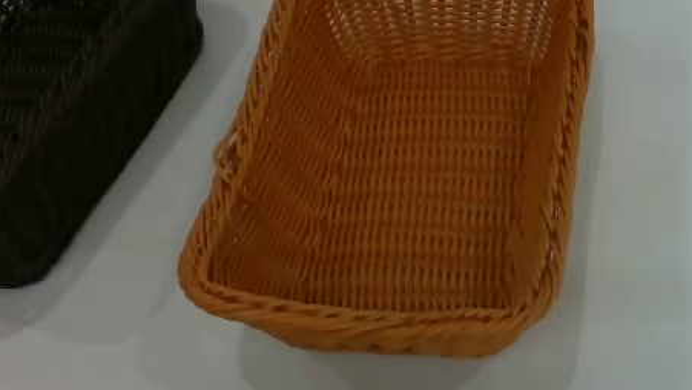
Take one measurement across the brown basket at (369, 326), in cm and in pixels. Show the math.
Real span ~ 19.6 cm
Edges: (237, 116), (575, 157)
Span in the image = sqrt((575 - 237)**2 + (157 - 116)**2) = 340 px
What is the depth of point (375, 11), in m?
0.644
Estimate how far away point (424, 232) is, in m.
0.575
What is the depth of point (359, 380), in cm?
53.2
